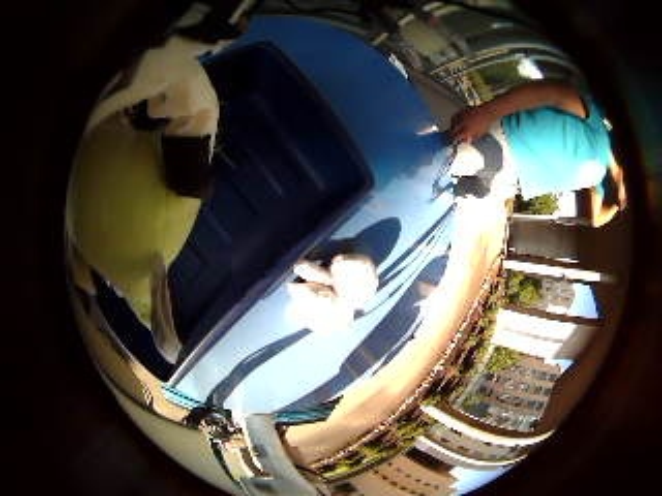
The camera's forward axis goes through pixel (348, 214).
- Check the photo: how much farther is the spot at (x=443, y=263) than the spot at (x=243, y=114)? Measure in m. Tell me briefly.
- Just about 0.347 m.
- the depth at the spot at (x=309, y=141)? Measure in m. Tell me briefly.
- Somewhere near 0.179 m.
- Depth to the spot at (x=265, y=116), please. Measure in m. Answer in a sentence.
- I'd say 0.181 m.
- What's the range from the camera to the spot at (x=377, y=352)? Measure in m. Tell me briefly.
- Roughly 0.365 m from the viewpoint.
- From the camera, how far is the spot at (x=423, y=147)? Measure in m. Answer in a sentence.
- The camera is 0.389 m from the spot at (x=423, y=147).
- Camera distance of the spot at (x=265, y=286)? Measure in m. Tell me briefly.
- 0.120 m, roughly.
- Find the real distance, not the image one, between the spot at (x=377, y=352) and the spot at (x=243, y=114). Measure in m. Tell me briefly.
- Straight line: 0.597 m.
